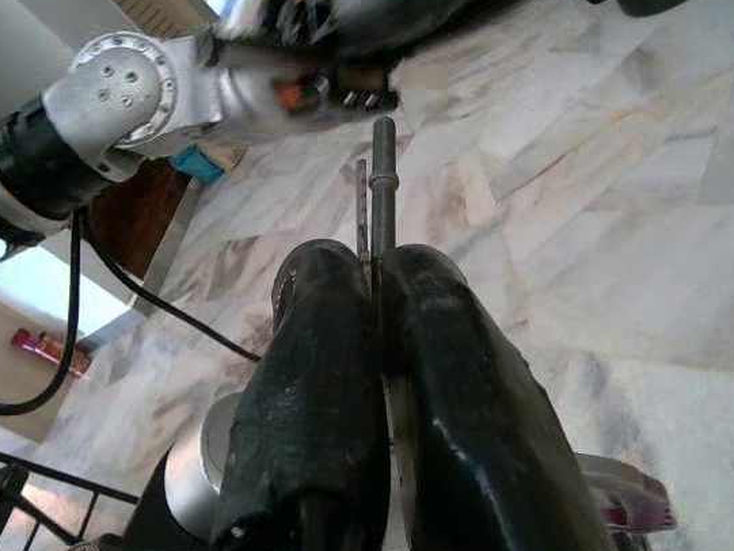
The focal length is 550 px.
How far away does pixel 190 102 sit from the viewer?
25.0 centimetres

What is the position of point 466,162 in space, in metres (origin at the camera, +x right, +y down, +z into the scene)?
(0.245, -0.282, 1.353)

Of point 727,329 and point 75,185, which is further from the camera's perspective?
point 727,329

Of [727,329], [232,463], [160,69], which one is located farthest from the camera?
[727,329]

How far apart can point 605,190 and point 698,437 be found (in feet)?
1.459

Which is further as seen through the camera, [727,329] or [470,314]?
[727,329]

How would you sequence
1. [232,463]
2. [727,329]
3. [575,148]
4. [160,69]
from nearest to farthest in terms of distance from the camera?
[232,463], [160,69], [727,329], [575,148]

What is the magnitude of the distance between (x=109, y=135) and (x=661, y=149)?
0.978m

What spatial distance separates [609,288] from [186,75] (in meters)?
0.823

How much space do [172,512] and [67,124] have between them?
0.206 metres

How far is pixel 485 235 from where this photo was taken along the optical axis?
1127 millimetres

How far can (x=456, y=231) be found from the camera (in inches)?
47.30

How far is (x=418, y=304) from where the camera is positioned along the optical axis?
0.070m

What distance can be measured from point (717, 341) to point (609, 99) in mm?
560

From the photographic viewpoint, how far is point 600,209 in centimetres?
98.0

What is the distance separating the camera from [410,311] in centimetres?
7.0

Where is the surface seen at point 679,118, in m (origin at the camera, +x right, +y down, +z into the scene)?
(0.566, -0.284, 0.982)

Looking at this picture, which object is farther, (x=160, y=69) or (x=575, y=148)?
(x=575, y=148)

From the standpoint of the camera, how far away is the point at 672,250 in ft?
2.895

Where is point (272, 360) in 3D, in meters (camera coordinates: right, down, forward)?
(-0.011, 0.010, 0.065)

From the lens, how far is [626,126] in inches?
41.19

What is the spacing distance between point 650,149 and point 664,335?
0.353 metres

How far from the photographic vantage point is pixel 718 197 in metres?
0.881
